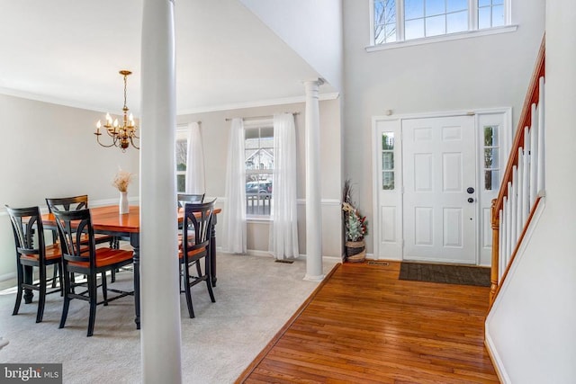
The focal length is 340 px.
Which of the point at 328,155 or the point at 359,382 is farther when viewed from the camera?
the point at 328,155

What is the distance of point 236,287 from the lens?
3.86 meters

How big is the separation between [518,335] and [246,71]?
10.5 feet

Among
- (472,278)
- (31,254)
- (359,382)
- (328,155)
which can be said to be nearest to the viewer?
(359,382)

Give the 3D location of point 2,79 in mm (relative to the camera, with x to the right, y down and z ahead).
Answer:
(-3137, -1235, 3715)

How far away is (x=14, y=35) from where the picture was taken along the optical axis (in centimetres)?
254

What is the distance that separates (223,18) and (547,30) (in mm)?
1894

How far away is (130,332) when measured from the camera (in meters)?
2.82

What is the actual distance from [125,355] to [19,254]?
1663 mm

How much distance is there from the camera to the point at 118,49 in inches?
114

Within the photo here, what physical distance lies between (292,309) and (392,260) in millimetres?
2292

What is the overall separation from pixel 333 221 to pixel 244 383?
3.05m

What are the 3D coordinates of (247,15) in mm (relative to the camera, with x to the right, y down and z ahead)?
(-275, -1212, 2324)

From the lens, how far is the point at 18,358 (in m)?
2.43

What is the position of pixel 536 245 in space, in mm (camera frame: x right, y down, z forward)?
(1237, 264, 1682)

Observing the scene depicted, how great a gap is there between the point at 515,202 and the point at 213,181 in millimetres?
4391

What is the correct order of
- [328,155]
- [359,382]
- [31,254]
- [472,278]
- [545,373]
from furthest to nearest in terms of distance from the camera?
[328,155] > [472,278] > [31,254] > [359,382] > [545,373]

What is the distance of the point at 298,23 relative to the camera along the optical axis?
10.4ft

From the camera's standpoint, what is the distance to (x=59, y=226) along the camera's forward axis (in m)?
2.88

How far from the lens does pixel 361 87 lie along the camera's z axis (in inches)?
198

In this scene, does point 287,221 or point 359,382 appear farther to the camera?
point 287,221

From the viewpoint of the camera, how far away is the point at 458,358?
2354mm

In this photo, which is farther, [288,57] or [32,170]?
[32,170]
